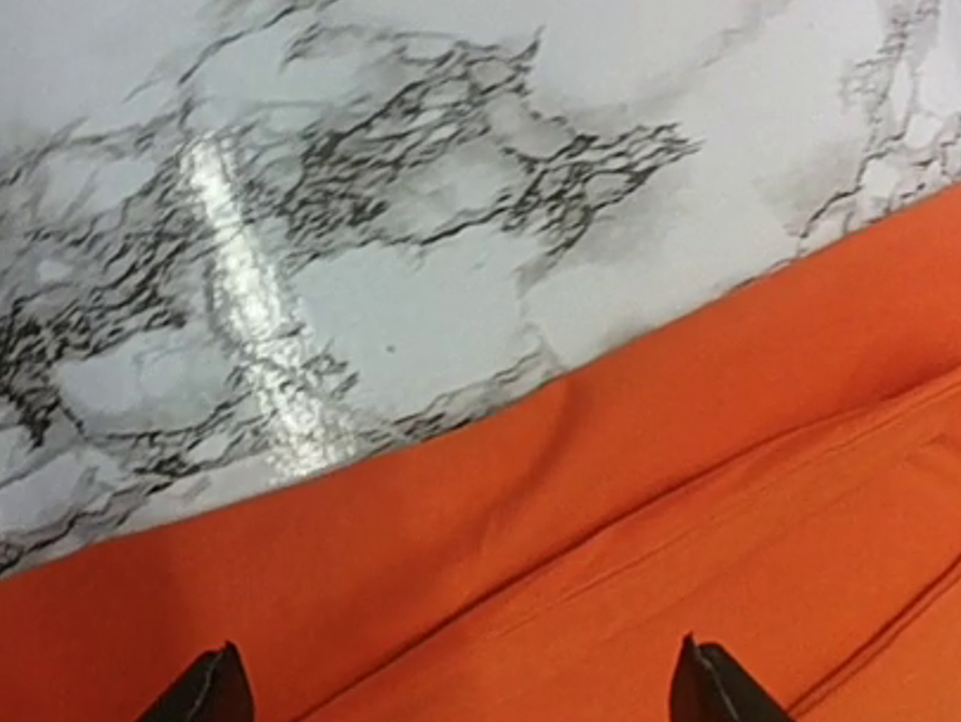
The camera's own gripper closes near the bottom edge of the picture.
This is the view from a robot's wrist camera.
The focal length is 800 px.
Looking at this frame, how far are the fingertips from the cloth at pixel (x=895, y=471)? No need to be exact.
approx. 8 inches
